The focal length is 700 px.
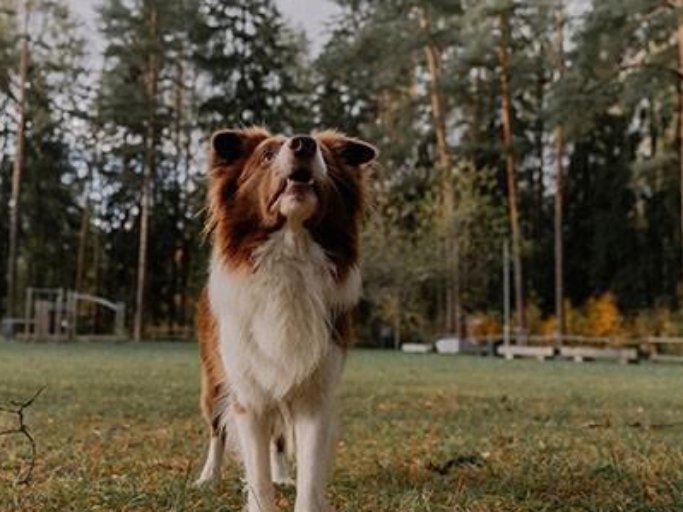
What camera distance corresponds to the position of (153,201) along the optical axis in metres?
31.7

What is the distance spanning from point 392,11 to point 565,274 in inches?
568

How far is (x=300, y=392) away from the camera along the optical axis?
2.45 m

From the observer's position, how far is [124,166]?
31301mm

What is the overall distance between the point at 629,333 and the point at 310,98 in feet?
56.8

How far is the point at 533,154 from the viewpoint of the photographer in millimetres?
32615

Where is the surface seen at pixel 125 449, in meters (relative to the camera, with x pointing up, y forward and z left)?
(-1.12, 3.94, 1.25)

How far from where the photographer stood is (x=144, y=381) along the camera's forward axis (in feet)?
28.5

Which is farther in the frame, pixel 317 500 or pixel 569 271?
pixel 569 271

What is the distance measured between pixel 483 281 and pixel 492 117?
7.45 m

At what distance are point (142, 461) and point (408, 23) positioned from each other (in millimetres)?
25915

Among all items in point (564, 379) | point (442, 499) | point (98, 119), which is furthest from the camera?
point (98, 119)

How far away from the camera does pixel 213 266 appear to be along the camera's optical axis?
9.14ft

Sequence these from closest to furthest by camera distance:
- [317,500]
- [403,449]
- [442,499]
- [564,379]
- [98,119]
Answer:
[317,500] < [442,499] < [403,449] < [564,379] < [98,119]

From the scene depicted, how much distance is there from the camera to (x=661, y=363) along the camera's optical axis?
18.5 m

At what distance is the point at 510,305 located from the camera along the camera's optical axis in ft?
101

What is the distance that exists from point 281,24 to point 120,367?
24.1 m

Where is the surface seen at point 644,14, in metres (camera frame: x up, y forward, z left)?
(6.34, 19.28, -7.93)

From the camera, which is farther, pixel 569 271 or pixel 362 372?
pixel 569 271

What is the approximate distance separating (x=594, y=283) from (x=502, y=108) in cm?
946

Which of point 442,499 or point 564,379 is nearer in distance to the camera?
point 442,499

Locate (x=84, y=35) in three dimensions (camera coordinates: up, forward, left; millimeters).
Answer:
(9179, 28599, 10672)

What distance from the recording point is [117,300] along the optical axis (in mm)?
34097
